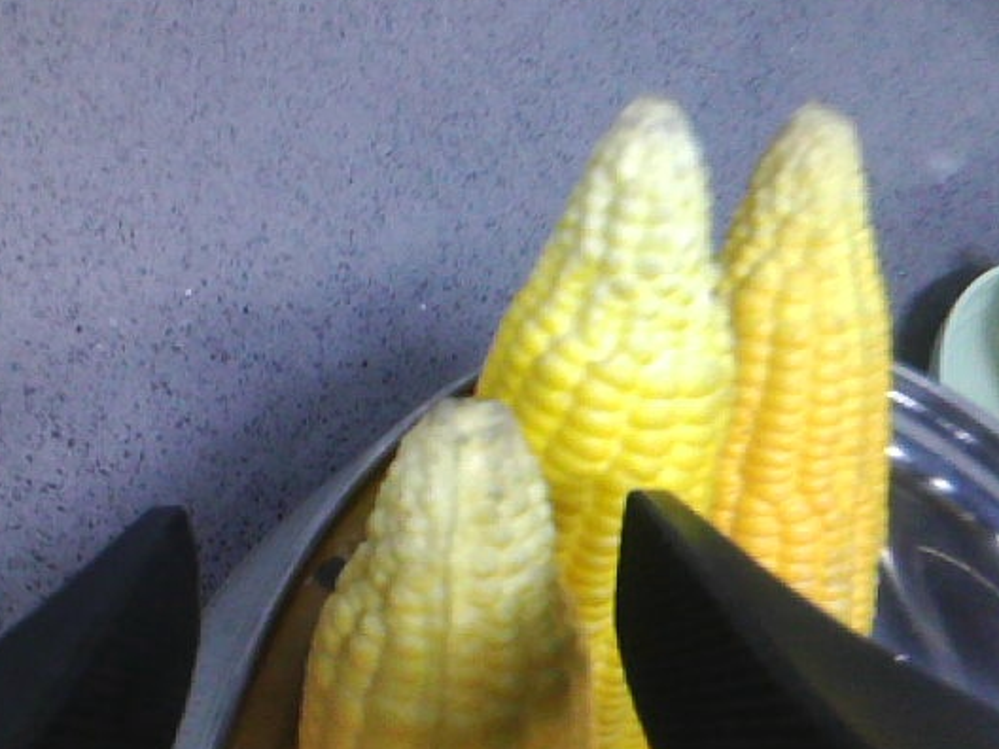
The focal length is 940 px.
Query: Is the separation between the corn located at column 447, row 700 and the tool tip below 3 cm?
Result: Yes
